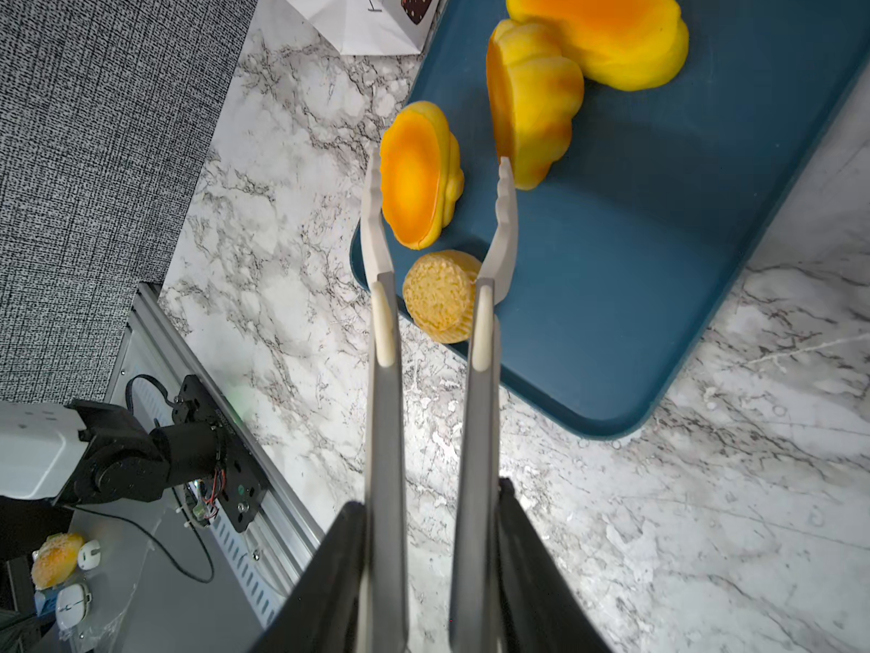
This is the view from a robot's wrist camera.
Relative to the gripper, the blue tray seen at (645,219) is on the right.
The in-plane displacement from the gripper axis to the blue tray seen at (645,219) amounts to 0.136 metres right and 0.037 metres up.
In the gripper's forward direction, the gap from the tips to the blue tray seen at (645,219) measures 0.170 metres.
